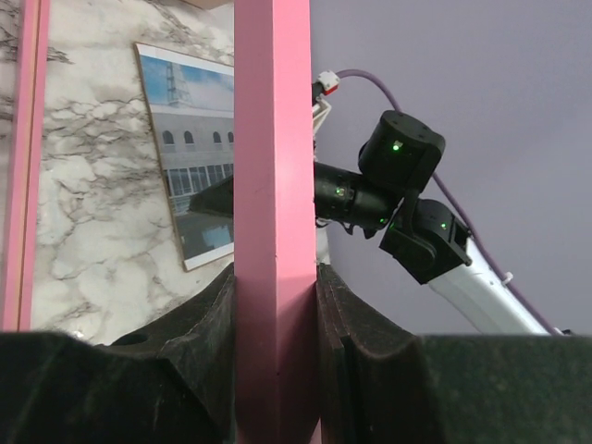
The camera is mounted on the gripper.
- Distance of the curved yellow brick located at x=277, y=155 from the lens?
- not in this picture
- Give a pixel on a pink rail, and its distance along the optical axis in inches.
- x=273, y=138, 4.6 in
